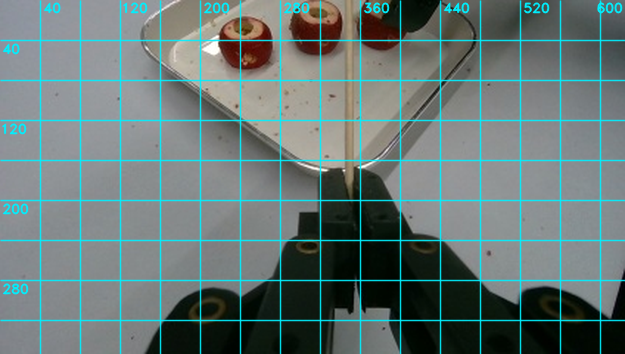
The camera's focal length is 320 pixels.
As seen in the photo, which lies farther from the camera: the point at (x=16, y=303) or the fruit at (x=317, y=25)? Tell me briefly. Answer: The fruit at (x=317, y=25) is deeper.
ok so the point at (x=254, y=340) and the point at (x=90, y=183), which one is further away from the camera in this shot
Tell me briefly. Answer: I think the point at (x=90, y=183).
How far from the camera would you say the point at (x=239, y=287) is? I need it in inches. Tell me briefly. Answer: Close to 5 inches.
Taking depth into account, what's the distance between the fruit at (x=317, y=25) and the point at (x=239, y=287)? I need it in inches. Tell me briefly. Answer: Roughly 5 inches.
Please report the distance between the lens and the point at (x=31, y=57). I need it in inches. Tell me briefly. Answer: The depth is 7 inches.
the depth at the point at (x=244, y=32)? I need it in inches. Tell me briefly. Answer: Approximately 7 inches.
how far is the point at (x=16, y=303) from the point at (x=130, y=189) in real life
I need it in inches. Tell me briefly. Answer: My estimate is 2 inches.
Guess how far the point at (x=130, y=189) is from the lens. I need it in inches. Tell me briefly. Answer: Estimated at 6 inches.
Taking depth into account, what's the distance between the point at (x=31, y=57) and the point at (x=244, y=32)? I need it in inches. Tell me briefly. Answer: About 5 inches apart.
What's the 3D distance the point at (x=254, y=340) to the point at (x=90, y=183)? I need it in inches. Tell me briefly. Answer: Around 5 inches, point to point.
